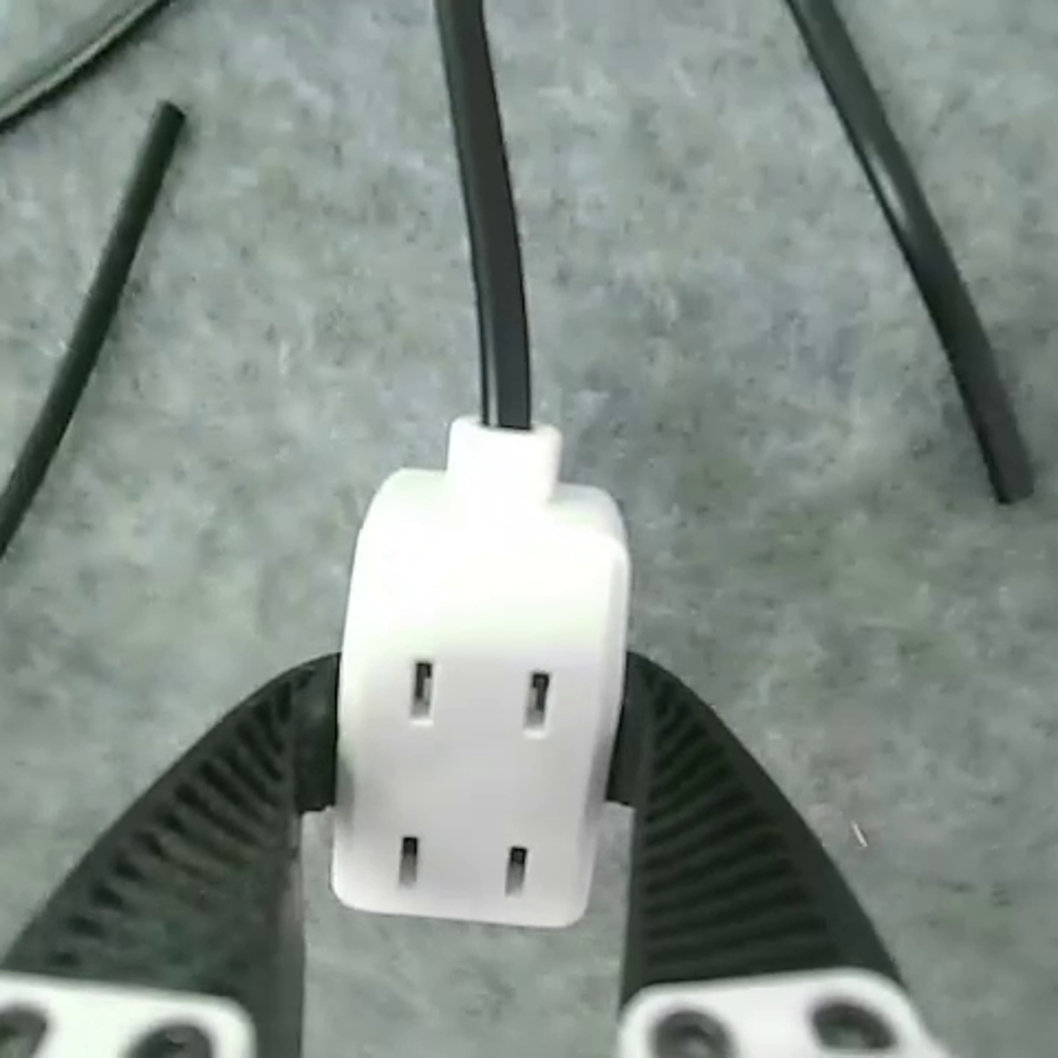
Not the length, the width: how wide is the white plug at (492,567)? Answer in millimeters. About 32 millimeters.
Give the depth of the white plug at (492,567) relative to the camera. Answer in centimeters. About 11.0 centimeters.
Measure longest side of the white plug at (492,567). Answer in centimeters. About 5.8 centimeters.
